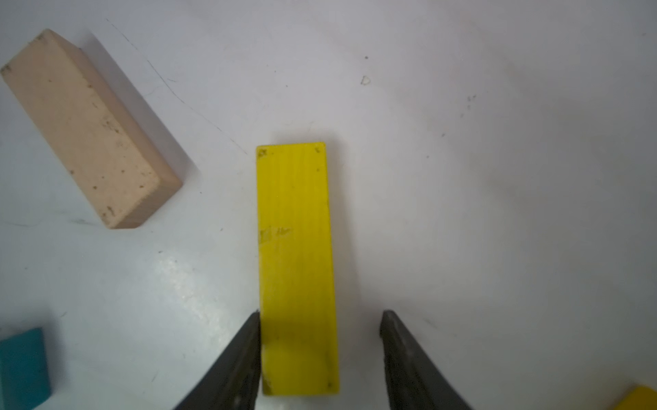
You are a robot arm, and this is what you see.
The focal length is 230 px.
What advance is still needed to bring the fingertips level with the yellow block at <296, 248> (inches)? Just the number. 0.3
